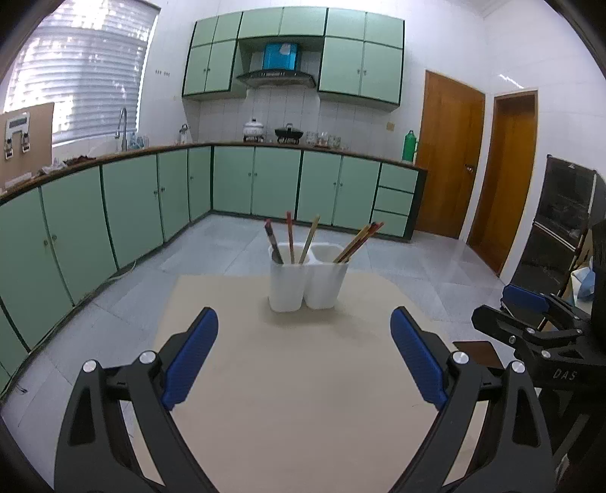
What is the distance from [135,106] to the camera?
4.513 feet

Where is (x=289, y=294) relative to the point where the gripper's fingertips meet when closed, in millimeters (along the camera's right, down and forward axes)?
(-28, 52, 305)

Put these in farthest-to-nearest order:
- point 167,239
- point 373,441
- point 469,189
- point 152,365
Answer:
point 469,189, point 167,239, point 373,441, point 152,365

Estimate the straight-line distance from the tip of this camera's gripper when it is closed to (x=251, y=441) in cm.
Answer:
23.7

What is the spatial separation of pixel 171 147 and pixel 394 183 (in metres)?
1.956

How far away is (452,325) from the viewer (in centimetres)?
116.3

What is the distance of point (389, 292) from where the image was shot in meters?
0.557

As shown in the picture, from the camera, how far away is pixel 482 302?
138.8 cm

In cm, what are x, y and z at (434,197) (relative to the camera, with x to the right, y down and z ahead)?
(160.9, -63.9, 252.0)

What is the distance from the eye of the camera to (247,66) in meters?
2.054

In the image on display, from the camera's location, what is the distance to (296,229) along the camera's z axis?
7.349ft

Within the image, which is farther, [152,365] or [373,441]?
[373,441]

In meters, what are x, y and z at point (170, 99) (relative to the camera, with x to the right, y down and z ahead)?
(-1.444, -1.596, 1.802)

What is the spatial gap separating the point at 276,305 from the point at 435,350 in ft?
1.292

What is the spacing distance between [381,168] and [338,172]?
411 mm

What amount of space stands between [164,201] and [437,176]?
287.7 centimetres

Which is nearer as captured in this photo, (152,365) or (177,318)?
(152,365)

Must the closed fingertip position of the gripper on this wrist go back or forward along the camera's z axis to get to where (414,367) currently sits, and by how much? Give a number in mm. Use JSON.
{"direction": "back", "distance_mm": 44}

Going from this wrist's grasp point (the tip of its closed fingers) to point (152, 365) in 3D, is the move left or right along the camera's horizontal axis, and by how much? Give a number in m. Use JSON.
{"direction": "left", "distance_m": 0.058}

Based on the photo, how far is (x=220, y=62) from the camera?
1.760 metres

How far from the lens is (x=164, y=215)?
1557 mm

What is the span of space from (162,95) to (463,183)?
3618 mm

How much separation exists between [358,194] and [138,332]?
6.653 feet

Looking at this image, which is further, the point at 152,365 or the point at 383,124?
the point at 383,124

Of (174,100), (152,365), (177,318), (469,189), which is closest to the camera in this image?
(152,365)

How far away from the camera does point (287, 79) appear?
188.1 cm

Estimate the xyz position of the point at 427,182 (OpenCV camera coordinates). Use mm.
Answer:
(1482, -798, 2460)
